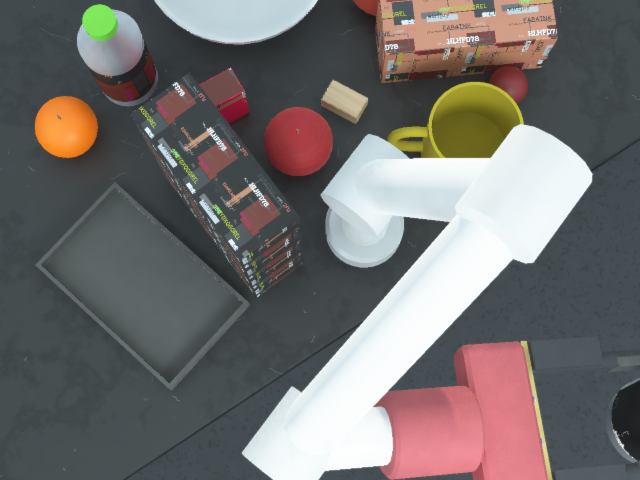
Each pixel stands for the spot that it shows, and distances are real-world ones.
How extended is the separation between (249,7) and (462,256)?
1.829 feet

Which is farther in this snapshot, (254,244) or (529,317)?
(529,317)

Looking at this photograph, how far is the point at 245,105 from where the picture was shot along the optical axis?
1138 millimetres

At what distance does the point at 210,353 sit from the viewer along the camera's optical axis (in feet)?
3.713

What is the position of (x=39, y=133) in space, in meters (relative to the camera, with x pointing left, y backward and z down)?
(0.277, -1.127, -0.105)

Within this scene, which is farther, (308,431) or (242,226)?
(242,226)

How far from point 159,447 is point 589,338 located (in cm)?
43.1

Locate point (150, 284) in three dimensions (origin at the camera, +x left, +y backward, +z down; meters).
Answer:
(0.169, -1.142, 0.044)

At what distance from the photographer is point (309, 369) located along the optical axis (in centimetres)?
182.2

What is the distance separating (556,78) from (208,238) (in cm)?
39.5

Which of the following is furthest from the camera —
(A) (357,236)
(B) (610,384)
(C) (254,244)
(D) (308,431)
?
(B) (610,384)

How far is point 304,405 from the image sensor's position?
33.17 inches

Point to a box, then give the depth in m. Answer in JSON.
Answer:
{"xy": [461, 37], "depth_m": 1.100}

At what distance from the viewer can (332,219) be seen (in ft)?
3.677

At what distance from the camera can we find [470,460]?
0.889 metres

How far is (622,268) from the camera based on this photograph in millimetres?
1851

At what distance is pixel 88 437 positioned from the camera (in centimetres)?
111.7

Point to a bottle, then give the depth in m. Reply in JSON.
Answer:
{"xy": [117, 55], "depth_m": 1.059}

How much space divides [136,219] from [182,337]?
0.129m
